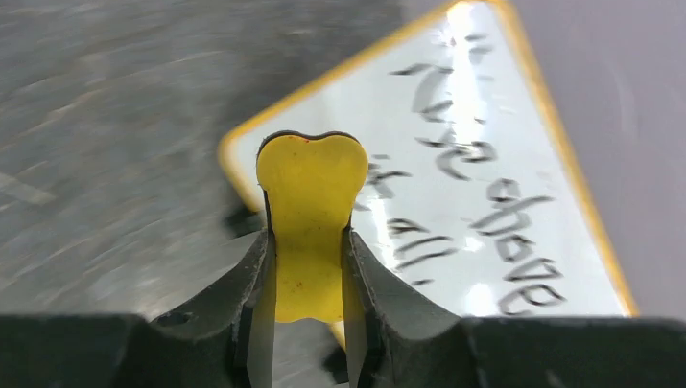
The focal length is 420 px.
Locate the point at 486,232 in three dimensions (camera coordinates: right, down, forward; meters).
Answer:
(0.104, 0.028, 0.307)

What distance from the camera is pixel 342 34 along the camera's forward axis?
0.388m

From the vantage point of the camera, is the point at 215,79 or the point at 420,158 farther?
the point at 215,79

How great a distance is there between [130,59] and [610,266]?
375 millimetres

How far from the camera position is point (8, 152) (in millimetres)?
244

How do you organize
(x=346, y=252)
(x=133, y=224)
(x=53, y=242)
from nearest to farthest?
(x=346, y=252) < (x=53, y=242) < (x=133, y=224)

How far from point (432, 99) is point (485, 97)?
3.5cm

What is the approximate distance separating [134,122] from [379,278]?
0.253 metres

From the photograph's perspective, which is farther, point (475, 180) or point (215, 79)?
point (215, 79)

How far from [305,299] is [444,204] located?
17.6 cm

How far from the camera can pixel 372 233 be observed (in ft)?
1.034

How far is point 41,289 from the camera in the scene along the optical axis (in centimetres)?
25.0

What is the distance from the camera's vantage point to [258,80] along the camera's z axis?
33.9 centimetres

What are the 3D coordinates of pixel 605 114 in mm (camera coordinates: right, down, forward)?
(214, -65, 351)

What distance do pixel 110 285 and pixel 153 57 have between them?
0.167 meters

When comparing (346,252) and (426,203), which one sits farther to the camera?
(426,203)

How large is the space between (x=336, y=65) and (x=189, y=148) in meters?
0.157

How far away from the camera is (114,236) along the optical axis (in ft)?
0.903

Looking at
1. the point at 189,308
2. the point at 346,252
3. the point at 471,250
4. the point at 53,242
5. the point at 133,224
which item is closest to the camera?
the point at 189,308

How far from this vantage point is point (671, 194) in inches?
12.79

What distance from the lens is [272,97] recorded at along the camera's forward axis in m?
0.345

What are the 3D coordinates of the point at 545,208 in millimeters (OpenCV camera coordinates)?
(141, 10, 299)

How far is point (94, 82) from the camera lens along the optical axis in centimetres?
27.3
